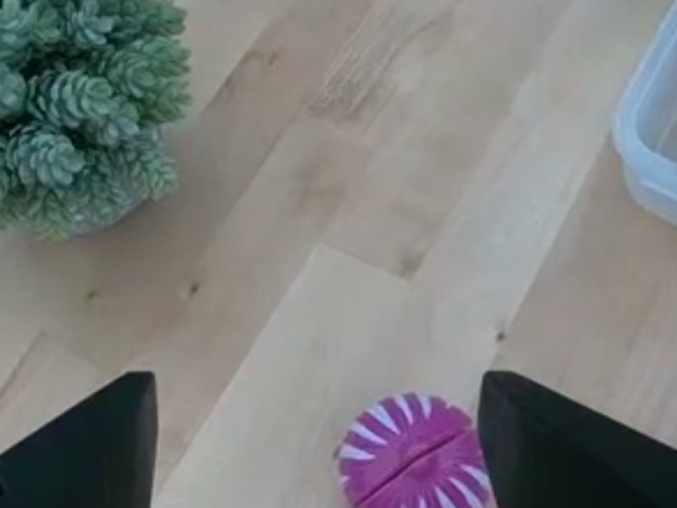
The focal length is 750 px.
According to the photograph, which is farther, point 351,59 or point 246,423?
point 351,59

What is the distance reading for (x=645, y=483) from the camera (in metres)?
0.074

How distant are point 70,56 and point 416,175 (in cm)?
16.7

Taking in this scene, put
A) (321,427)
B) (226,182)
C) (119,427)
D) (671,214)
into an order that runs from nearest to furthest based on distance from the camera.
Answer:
(119,427) → (321,427) → (671,214) → (226,182)

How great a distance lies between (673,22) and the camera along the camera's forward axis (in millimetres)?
350

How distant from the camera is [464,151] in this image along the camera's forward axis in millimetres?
368

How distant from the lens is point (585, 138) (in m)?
0.368

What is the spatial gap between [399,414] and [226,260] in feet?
0.391

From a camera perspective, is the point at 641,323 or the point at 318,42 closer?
the point at 641,323

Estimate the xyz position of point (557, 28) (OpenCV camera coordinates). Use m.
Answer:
(0.110, -0.114, 0.399)

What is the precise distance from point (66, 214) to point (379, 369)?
0.144 metres

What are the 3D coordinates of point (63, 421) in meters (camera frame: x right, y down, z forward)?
(-0.032, 0.019, 0.083)

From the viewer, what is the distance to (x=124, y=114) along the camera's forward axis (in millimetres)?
273

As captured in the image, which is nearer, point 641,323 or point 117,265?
point 641,323

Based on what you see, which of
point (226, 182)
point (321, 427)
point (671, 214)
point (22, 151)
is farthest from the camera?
point (226, 182)

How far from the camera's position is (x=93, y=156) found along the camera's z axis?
280 mm

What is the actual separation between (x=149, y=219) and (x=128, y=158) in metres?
0.076

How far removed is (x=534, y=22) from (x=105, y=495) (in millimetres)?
378

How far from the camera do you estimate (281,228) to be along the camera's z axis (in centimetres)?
35.6

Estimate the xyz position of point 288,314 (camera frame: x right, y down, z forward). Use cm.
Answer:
(-2.3, 2.7, 33.5)

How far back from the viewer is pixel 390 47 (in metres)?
0.402

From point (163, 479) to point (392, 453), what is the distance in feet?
0.334

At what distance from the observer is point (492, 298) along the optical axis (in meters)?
0.332
